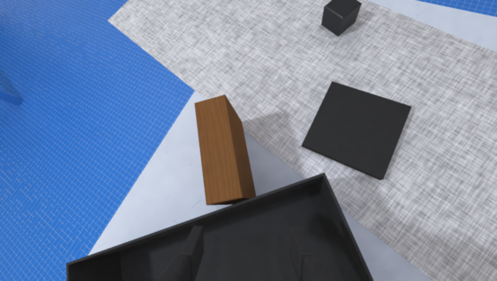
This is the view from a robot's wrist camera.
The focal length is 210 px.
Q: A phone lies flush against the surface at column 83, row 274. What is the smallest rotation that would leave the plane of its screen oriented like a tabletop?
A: 90 deg
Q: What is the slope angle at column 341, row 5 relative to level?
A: 0 deg
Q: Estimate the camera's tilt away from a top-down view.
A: 20 deg
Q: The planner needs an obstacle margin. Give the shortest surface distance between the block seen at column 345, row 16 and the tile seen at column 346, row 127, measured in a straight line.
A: 7.4 cm
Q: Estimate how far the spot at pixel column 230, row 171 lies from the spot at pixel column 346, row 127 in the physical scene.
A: 14.5 cm
